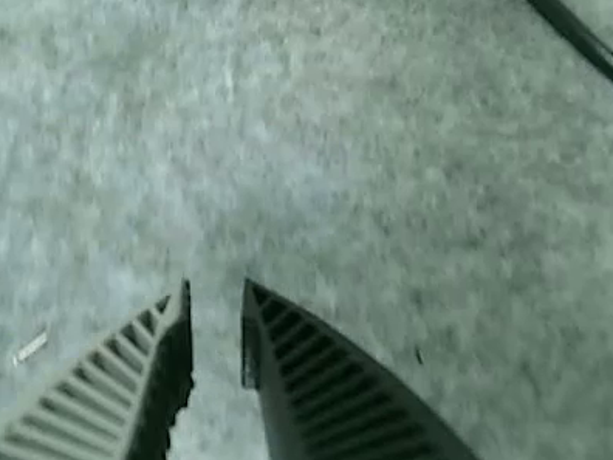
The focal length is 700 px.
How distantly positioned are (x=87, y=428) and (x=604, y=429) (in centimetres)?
10.7

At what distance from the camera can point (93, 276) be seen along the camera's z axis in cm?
14.0

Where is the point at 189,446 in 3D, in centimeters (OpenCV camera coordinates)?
(-2.3, 4.3, 14.2)

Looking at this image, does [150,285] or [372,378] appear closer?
[372,378]

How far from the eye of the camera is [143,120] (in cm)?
14.1

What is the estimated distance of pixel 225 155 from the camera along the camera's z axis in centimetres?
14.2

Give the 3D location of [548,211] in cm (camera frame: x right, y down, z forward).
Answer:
(4.9, -0.4, 14.8)

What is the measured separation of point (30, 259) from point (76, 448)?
6.4cm

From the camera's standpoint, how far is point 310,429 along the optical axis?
3.60 inches

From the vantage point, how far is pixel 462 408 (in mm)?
147

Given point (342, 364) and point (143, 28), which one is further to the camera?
point (143, 28)

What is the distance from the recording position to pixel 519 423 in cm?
14.8

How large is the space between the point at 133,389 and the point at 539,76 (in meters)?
0.102

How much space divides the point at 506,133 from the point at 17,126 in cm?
10.0

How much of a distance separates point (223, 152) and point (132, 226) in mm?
24

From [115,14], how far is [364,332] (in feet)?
0.270

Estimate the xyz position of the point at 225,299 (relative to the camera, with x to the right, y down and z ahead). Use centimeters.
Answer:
(-1.6, 1.4, 14.2)

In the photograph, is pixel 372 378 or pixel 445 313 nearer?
pixel 372 378

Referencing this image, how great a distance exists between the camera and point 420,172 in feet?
0.476

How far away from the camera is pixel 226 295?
14.2cm

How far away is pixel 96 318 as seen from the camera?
14.0 centimetres
